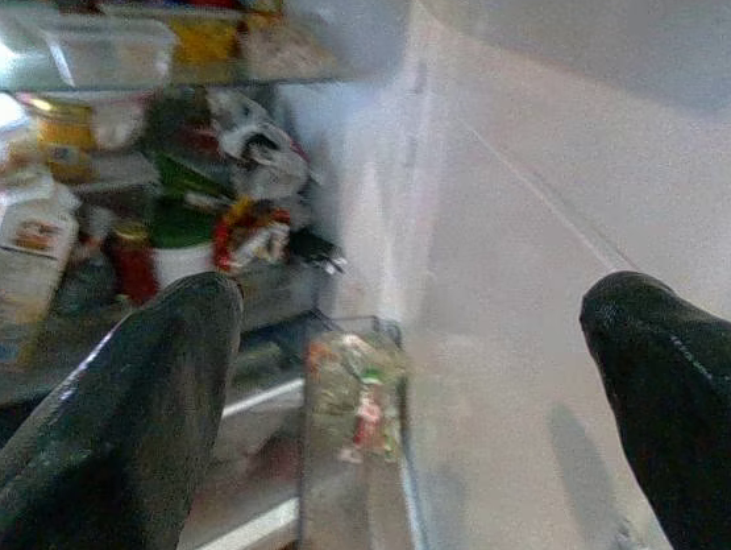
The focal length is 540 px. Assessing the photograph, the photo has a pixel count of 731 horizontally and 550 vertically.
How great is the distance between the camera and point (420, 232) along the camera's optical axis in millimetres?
589

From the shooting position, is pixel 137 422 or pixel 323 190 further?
pixel 323 190

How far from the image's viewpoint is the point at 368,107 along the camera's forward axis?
622mm

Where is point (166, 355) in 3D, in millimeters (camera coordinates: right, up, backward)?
(-26, -10, -69)

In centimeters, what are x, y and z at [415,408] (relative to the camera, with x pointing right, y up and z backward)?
(5.2, -13.9, -55.9)

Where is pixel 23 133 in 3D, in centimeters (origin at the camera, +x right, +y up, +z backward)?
(-34.2, 14.1, -52.6)

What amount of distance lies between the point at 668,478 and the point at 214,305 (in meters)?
0.074

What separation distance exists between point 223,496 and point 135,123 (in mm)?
517

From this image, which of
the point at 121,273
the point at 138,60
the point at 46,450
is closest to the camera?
the point at 46,450

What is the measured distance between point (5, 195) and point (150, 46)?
0.691 ft

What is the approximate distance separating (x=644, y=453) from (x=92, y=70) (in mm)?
540

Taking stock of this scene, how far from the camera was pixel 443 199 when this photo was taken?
54.9 centimetres

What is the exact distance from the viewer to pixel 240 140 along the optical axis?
67.6cm

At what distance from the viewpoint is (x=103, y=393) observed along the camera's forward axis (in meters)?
0.061

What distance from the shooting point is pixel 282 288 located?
0.760 meters

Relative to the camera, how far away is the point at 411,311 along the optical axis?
0.632 metres

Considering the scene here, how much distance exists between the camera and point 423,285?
60.7 centimetres

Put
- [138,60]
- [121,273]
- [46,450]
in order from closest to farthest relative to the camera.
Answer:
[46,450]
[138,60]
[121,273]

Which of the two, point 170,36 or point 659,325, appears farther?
point 170,36

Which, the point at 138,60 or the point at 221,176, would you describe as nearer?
the point at 138,60

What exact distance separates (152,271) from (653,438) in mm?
637

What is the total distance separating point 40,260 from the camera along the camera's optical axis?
1.798 feet

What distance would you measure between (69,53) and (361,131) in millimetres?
313
